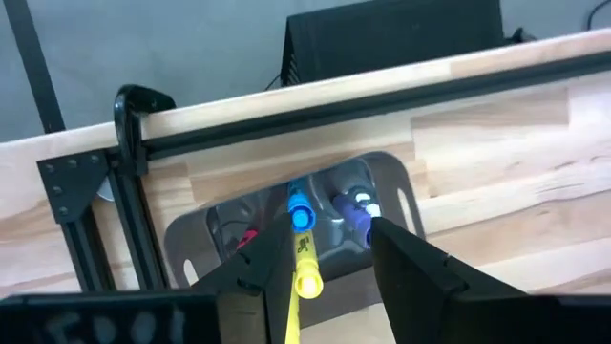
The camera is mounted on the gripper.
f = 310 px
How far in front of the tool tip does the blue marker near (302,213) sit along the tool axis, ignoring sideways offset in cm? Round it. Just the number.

8

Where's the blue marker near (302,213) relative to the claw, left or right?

left

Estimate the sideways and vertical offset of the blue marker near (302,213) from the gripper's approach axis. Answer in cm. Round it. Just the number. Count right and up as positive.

[-1, -3]

